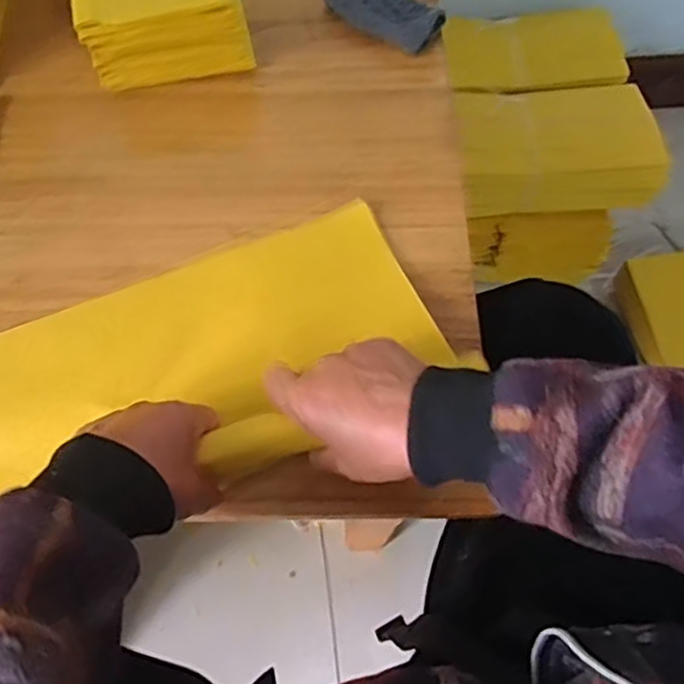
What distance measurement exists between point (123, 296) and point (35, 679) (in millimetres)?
280

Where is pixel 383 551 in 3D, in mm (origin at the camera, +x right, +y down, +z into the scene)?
(50, 258, 841)

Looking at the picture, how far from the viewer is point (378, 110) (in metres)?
0.554

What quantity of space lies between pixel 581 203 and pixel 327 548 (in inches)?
20.79

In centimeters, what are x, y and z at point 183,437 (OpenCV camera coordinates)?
(-9.0, 5.4, 37.9)

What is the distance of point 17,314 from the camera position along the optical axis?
1.568ft

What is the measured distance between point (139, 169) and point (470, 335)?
292 mm

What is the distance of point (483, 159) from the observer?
32.76 inches

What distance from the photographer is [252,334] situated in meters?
0.485

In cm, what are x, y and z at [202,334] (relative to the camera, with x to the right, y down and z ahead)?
(-10.0, -0.5, 48.2)

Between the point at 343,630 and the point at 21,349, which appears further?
the point at 343,630

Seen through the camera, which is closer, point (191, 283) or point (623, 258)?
point (191, 283)

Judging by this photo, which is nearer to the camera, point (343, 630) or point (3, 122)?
point (3, 122)

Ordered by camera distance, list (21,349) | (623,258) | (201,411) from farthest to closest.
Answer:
(623,258), (21,349), (201,411)

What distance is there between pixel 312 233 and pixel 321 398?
6.77 inches

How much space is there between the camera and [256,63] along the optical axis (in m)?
0.578

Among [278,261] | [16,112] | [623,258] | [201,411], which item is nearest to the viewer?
[201,411]

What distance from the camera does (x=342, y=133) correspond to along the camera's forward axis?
0.546 meters

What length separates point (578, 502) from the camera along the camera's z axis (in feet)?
1.094

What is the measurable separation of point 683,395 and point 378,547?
0.582 m

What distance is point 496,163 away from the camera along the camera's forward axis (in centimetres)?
82.9

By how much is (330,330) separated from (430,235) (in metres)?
0.110

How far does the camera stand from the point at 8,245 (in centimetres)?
49.8
